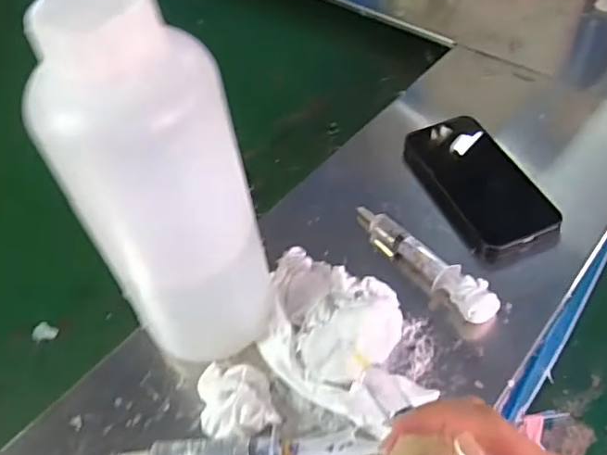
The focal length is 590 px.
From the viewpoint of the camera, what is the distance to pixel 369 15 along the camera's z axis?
2.278ft

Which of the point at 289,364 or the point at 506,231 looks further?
the point at 506,231

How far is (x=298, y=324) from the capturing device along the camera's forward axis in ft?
1.353

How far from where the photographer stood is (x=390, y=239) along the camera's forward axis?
453mm

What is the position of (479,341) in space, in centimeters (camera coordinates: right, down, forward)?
(12.5, 8.1, 41.6)

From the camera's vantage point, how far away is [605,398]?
1120 millimetres

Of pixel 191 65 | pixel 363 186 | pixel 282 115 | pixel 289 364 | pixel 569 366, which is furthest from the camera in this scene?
pixel 569 366

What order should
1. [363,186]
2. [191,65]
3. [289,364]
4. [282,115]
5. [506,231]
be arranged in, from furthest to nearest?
[282,115] → [363,186] → [506,231] → [289,364] → [191,65]

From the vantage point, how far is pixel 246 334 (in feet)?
1.355

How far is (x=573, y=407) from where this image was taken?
1.111m

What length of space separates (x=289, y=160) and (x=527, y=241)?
0.253 metres

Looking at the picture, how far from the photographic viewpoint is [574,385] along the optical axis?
3.710 feet

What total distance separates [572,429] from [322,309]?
888 mm

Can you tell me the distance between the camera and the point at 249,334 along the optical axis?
41.4 cm

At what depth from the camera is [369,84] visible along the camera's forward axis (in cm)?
68.9

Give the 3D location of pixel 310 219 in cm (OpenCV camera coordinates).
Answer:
(0.7, -0.7, 50.1)

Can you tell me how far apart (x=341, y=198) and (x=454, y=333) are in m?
0.154

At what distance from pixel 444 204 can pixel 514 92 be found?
0.576 feet

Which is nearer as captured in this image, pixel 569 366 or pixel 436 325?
pixel 436 325

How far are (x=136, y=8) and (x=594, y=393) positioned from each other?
1150mm

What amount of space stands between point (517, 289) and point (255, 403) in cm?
20.5

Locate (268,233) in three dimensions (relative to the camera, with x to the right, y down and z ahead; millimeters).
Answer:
(-29, 5, 495)
